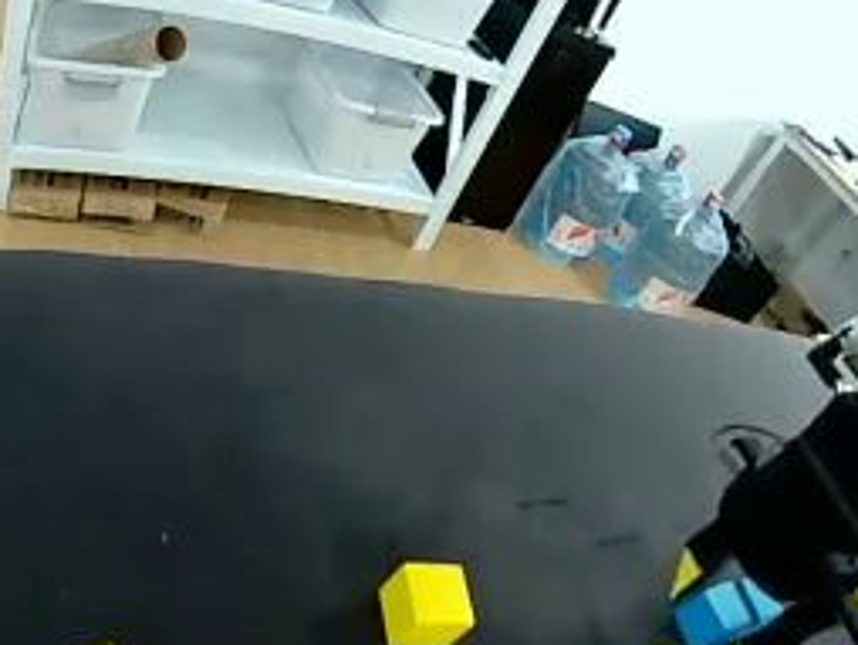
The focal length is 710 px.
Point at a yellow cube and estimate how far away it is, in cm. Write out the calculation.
Position in the image: (430, 596)
Edges: (382, 612), (472, 597)
Span in pixels = √((472 − 382)² + (612 − 597)²) = 91 px
True span ≈ 4.0 cm
Distance = focal length × true span ÷ span in pixels = 710 × 4.0 ÷ 91 = 31.2 cm
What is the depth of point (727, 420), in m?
0.57
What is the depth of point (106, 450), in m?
0.32
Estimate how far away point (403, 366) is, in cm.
44.2
